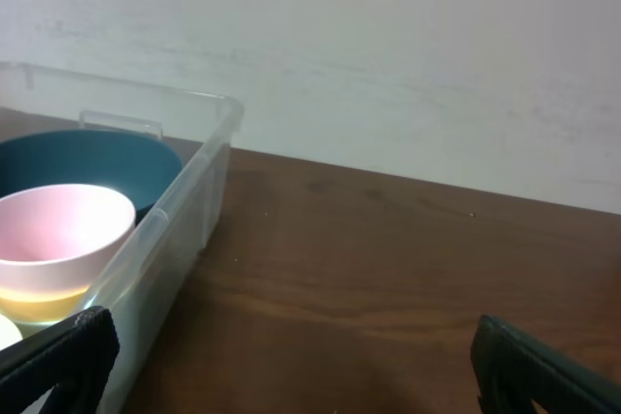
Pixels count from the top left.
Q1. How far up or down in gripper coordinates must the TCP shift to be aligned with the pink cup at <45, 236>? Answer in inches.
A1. down: 1.3

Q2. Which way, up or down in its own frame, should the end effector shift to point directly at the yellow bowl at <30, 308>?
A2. down

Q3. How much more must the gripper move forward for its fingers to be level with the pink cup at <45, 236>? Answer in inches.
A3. 4.4

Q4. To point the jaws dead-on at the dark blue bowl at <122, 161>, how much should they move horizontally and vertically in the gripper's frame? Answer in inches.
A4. left: 6.5, down: 1.6

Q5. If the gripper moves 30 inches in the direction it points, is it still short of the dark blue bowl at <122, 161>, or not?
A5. No

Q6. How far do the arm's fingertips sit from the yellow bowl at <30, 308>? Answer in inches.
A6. 5.6

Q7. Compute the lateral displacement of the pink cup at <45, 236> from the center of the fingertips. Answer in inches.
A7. left: 5.5

